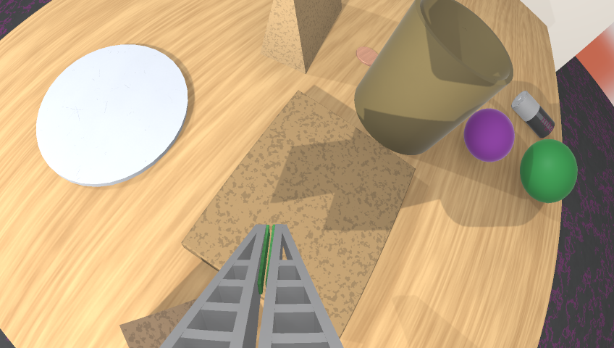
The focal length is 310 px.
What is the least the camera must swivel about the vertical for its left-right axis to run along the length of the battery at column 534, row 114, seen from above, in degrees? Around 35°.
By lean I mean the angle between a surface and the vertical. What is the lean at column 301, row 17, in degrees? Around 24°.
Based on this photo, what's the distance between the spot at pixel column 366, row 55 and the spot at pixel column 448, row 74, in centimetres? Around 11.1 centimetres.
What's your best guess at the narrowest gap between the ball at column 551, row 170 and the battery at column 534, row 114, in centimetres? Around 4.6 centimetres.
